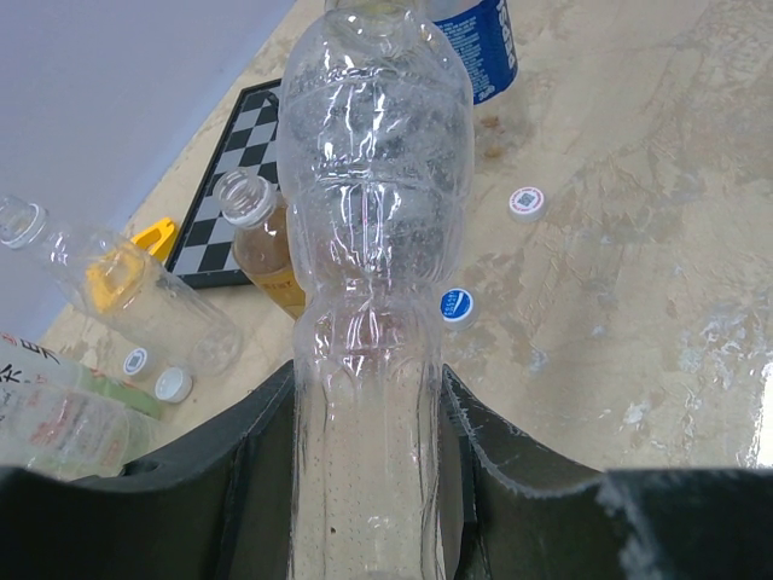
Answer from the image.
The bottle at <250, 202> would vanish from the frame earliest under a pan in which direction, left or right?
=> right
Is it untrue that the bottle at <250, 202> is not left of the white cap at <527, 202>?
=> yes
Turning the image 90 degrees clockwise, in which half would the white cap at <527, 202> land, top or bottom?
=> bottom
